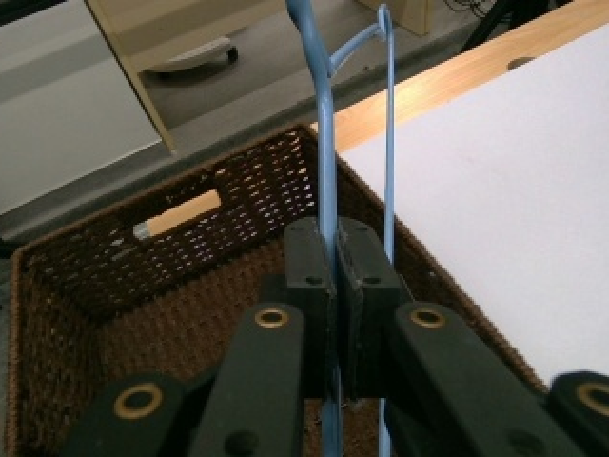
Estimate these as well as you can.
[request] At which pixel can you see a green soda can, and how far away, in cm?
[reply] Not in this picture
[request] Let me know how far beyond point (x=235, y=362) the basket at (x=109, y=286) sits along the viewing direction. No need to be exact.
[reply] 31 centimeters
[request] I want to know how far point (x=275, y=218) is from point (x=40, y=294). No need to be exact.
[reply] 21 centimeters
